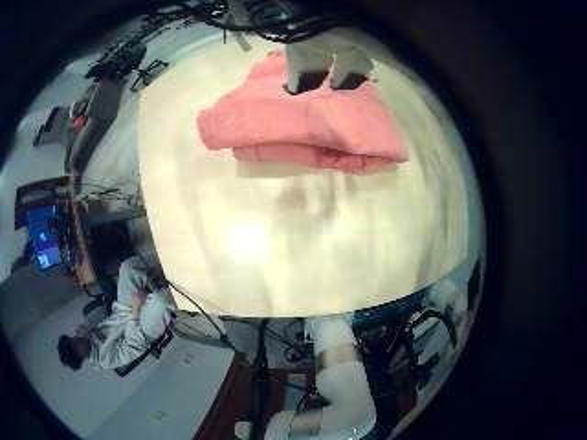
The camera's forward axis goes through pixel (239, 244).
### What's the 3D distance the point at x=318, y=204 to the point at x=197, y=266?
0.286 m

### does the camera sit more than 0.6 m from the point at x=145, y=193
No

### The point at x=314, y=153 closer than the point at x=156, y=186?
Yes

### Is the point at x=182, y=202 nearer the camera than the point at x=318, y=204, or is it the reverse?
The point at x=318, y=204

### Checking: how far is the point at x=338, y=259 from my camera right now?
0.219 m

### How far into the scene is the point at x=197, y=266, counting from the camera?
0.317 m

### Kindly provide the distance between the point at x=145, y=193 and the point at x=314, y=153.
0.392 m

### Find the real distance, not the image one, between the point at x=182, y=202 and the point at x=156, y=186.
0.096 m

